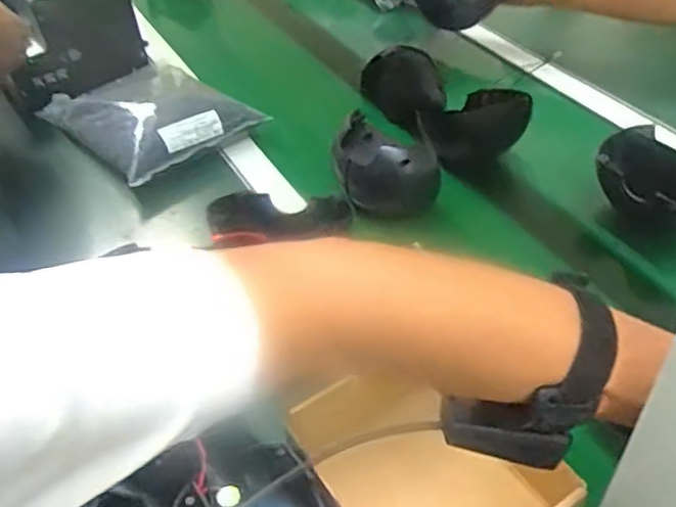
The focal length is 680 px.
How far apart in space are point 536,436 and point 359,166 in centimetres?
38.1

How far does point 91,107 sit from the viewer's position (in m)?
0.847

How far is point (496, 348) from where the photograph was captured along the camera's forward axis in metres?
0.321

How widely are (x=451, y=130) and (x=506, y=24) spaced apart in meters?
0.294

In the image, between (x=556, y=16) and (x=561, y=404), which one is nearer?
(x=561, y=404)

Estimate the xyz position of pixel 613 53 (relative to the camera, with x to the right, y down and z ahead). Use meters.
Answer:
(0.425, -0.309, 1.048)

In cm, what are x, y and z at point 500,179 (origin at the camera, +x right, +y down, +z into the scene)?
(19.7, -9.0, 82.3)

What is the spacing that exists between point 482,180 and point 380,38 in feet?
1.661

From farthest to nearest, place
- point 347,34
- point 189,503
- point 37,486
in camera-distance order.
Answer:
point 347,34, point 189,503, point 37,486

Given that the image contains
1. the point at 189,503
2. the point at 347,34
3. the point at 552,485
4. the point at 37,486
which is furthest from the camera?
the point at 347,34

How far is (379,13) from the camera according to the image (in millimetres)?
1214

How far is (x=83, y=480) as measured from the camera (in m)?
0.278

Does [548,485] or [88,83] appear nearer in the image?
[548,485]

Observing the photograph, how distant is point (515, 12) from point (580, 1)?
0.088 m

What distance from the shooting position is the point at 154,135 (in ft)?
2.554

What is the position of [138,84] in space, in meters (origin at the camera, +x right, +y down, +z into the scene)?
(-0.261, -0.222, 0.890)

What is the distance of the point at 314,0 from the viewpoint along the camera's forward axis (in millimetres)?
1365

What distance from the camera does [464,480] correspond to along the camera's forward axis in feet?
1.607

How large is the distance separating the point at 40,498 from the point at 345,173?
501 millimetres

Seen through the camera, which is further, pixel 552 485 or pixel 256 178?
pixel 256 178

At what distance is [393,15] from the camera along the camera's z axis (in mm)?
1179

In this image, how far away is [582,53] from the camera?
1053 mm

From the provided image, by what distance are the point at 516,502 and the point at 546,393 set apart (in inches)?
7.38
